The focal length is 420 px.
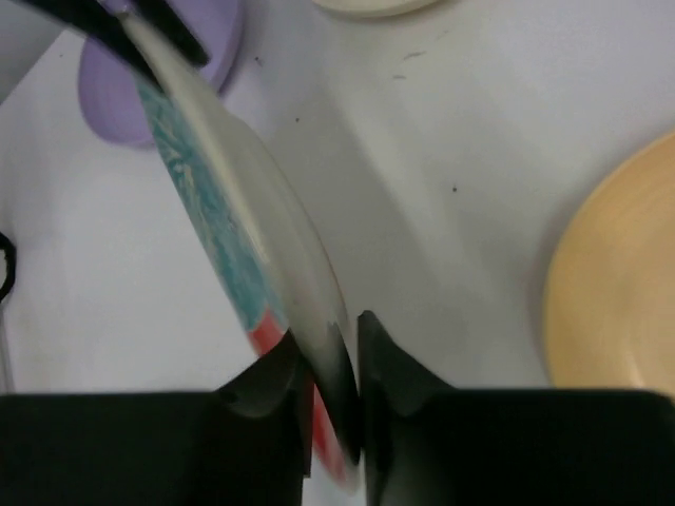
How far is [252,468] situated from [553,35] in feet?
0.909

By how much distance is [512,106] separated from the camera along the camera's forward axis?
242 mm

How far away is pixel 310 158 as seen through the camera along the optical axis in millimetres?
298

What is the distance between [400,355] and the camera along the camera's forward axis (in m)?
0.099

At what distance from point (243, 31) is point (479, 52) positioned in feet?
0.673

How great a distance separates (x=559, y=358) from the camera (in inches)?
7.73

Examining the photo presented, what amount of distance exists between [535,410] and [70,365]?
0.451 meters

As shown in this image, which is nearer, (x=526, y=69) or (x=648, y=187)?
(x=648, y=187)

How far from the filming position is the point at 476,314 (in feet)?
0.760

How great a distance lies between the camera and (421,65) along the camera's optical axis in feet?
0.892

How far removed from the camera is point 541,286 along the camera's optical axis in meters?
0.220

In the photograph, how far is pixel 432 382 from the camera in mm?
85

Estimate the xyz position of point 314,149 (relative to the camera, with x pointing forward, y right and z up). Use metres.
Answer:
(0.298, -0.022, 0.078)

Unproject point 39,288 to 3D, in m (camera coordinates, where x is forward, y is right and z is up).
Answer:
(0.424, -0.316, -0.031)

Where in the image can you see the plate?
[227,205]

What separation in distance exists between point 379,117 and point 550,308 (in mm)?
162

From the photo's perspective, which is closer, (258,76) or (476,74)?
(476,74)
